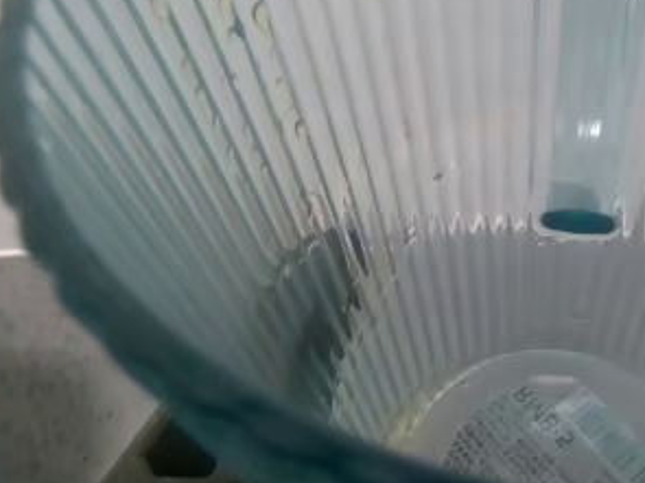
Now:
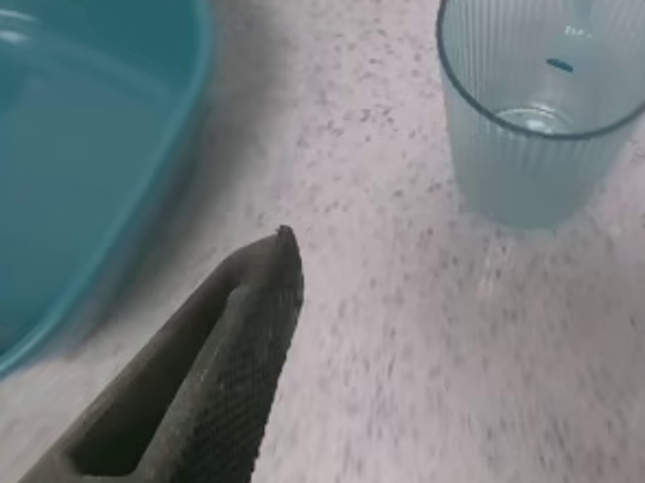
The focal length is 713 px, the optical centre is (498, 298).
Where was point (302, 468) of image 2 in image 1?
out of view
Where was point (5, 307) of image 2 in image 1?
out of view
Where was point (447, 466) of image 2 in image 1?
out of view
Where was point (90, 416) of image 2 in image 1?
on the gripper
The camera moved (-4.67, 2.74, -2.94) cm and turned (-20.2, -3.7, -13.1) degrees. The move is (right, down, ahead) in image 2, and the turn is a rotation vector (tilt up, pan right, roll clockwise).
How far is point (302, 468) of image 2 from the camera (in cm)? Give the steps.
Match in image 1: out of view, so can't triangulate
Estimated depth ≈ 30.8 cm
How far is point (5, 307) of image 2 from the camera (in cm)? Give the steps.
Match in image 1: out of view, so can't triangulate
Estimated depth ≈ 31.3 cm
